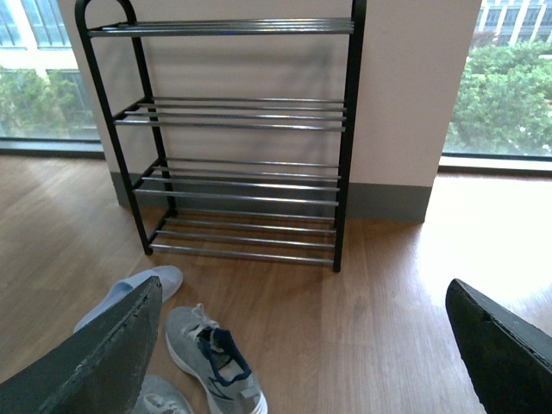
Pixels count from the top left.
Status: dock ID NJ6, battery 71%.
Q: Compared with the spot at (297, 285), is the spot at (514, 199) closer to the camera?
A: no
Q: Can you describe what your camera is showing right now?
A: An empty metal rack with several tiers stands against a wall between two windows, with some footwear lying on the wood-look floor in front of it and dark gripper fingers at the edges.
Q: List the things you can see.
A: Metal rack, shoes, floor, wall, windows, greenery outside, gripper fingers
Q: farther from camera: the spot at (82, 301) than the spot at (459, 194)?
A: no
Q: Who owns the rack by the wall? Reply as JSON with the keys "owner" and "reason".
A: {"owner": null, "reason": "The photo can't show who owns the rack."}
Q: depth from camera for the sneaker near (211, 357)
Measure in centimetres. Roughly is fine. Answer in a sentence.
A: In camera coordinates, the sneaker near (211, 357) has a depth of 53 centimetres.
Q: What is the direct line distance between the spot at (202, 186) and the sneaker near (211, 357) (centimetres)? Roughly is fine. Answer in a sentence.
A: From the spot at (202, 186) to the sneaker near (211, 357) it is 60 centimetres.
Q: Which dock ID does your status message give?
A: The dock ID is NJ6.
